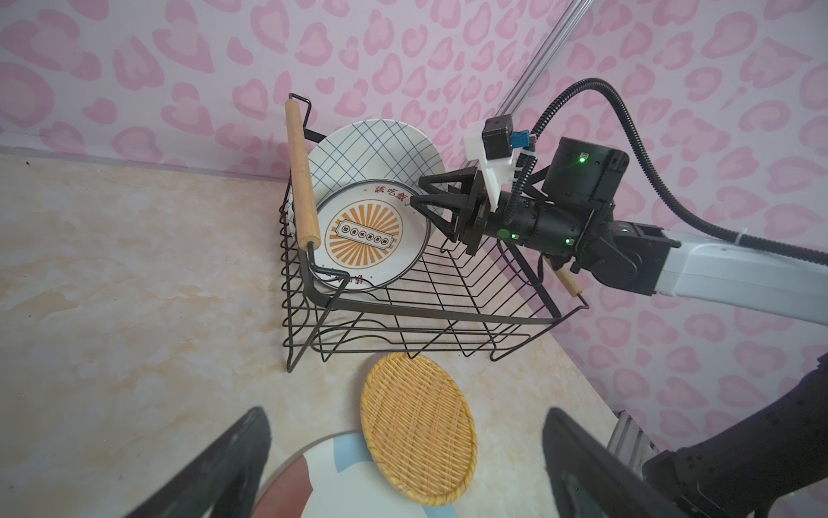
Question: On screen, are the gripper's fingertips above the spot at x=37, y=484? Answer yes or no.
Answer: yes

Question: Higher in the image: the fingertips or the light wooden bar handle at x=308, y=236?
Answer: the light wooden bar handle at x=308, y=236

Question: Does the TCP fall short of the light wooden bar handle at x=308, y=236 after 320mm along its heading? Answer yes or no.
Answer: no

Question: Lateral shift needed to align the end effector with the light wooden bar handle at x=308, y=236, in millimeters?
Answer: left 72

